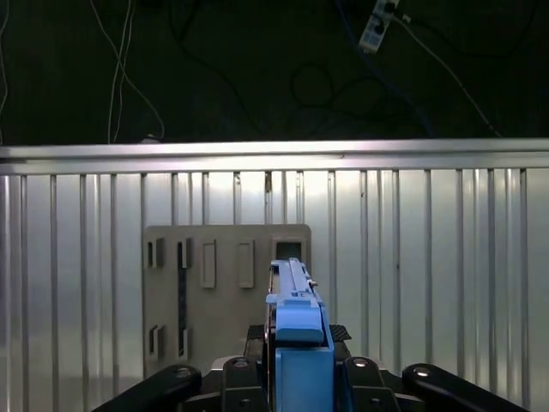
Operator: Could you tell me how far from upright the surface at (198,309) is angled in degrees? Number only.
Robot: 89
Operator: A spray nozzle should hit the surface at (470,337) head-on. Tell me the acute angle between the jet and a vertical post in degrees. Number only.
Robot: 0
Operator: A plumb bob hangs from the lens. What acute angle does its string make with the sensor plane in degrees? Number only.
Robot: 89
